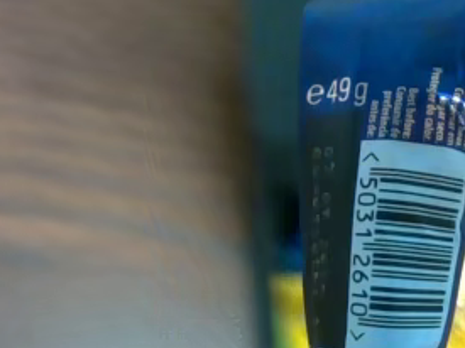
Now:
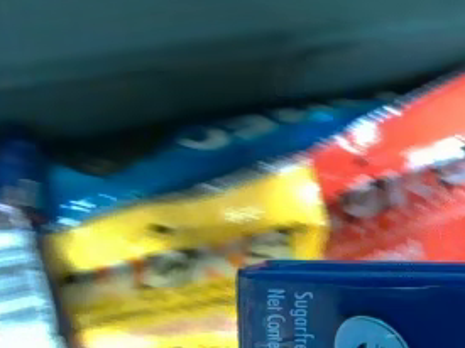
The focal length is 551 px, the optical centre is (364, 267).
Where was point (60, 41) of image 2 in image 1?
hidden
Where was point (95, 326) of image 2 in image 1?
out of view
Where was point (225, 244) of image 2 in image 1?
out of view
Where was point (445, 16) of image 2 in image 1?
out of view
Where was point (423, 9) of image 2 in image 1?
out of view
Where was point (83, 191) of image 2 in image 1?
hidden
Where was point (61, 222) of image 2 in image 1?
hidden
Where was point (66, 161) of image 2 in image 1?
hidden
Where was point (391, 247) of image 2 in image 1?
out of view
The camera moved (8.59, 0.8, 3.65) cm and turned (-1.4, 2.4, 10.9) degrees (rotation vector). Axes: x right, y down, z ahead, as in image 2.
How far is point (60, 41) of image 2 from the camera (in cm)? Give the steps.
In image 1: hidden, so can't triangulate
Estimated depth: about 14.5 cm
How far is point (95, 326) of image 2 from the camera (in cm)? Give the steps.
In image 1: out of view, so can't triangulate
Estimated depth: about 17.2 cm
